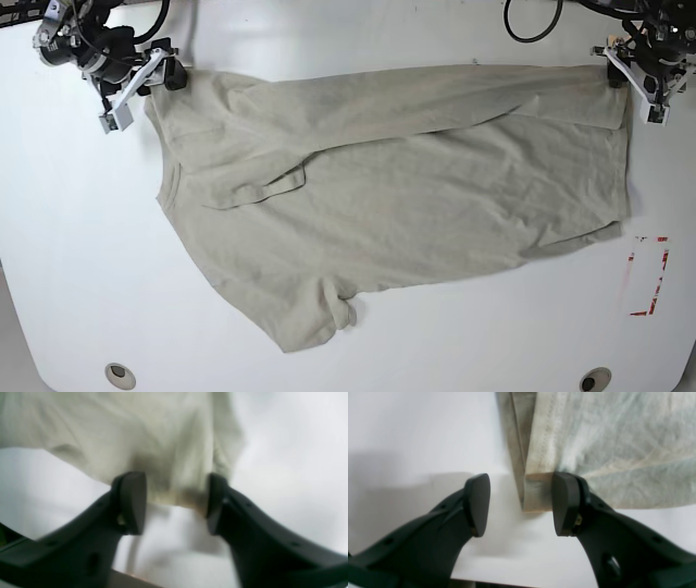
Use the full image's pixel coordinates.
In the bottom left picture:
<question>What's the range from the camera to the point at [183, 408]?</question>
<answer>11.7 cm.</answer>
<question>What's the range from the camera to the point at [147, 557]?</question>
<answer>18.0 cm.</answer>
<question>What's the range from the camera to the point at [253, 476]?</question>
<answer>14.0 cm.</answer>
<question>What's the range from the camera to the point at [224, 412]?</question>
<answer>13.1 cm.</answer>
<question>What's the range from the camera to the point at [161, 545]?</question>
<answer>17.2 cm.</answer>
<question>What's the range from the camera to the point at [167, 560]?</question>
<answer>17.4 cm.</answer>
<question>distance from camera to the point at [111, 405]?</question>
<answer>12.9 cm.</answer>
